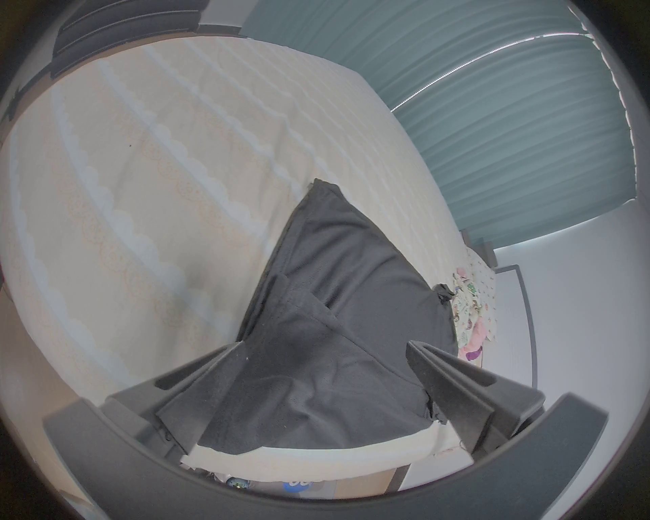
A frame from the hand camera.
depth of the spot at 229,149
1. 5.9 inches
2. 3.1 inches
1
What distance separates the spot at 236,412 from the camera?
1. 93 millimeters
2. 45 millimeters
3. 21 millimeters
1
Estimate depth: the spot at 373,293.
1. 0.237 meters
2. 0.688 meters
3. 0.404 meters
1
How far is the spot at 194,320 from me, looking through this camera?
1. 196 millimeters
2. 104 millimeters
2
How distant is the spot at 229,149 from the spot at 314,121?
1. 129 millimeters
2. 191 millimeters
2
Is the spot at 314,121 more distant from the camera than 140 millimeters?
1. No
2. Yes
2
